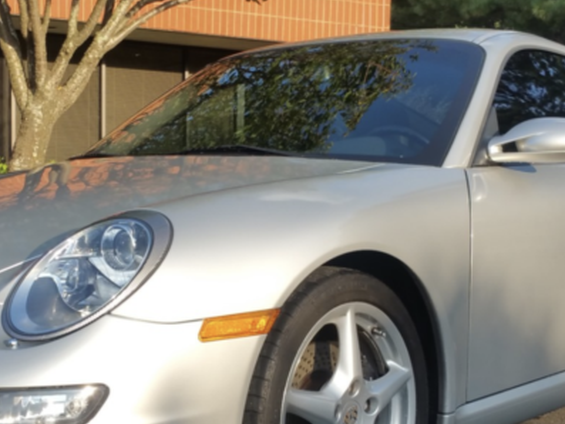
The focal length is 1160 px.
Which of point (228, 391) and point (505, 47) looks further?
point (505, 47)

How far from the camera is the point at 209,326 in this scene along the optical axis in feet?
8.25

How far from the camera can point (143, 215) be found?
8.86 ft

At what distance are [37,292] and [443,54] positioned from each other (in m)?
1.86

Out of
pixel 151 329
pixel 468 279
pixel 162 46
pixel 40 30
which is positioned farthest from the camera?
pixel 162 46

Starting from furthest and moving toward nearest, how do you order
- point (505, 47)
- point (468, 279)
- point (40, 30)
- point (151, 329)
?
point (40, 30), point (505, 47), point (468, 279), point (151, 329)

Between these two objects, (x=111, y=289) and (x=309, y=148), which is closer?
(x=111, y=289)

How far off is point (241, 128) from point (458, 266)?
930 mm

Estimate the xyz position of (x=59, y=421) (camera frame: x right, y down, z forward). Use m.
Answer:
(-0.45, 0.42, 2.31)

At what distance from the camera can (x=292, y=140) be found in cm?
363

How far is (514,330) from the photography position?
3440mm

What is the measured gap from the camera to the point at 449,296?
10.5ft

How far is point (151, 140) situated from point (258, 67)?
49cm

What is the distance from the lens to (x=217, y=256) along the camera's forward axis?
261cm

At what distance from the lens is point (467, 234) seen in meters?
3.28

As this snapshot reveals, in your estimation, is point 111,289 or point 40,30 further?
point 40,30

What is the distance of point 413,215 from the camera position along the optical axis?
3.11 metres

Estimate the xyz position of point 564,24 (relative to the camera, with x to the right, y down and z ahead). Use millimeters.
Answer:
(6369, -4246, 27022)

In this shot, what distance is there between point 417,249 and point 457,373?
0.39 meters

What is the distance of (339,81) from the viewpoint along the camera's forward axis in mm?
3888

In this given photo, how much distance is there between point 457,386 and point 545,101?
1.29 m

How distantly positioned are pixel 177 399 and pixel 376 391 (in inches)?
28.9

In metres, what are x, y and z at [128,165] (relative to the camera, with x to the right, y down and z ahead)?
(-0.47, -0.14, 3.56)
